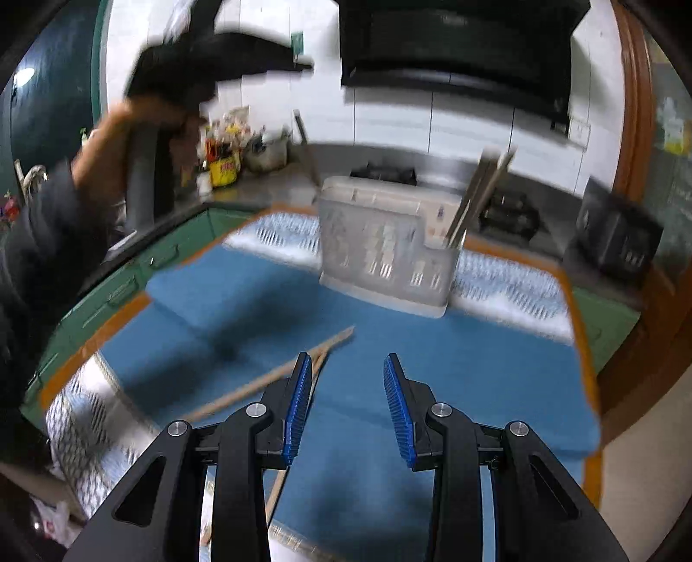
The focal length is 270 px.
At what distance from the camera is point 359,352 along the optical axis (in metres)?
0.302

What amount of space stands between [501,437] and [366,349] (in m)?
0.243

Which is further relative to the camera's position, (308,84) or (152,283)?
(308,84)

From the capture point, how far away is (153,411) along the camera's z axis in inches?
9.08

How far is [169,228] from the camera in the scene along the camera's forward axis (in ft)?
2.453

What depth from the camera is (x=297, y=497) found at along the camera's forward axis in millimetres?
180

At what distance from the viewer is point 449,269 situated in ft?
0.987

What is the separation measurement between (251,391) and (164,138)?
24.8 cm

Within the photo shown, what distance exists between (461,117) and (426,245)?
0.874m

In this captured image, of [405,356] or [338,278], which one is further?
[338,278]

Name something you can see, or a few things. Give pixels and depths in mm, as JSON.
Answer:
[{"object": "pale perforated utensil holder", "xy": [385, 255], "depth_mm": 322}, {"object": "blue cloth", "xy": [476, 359], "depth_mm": 284}]

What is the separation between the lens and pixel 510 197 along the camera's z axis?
732 mm

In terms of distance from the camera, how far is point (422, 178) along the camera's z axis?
0.986 meters

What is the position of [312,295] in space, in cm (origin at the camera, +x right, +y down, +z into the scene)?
(-4.6, 0.2, 38.0)

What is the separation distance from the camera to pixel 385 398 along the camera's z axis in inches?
9.92

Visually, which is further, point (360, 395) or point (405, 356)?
point (405, 356)

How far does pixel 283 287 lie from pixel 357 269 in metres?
0.117

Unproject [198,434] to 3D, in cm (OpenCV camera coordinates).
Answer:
(-4.4, 4.2, 6.3)
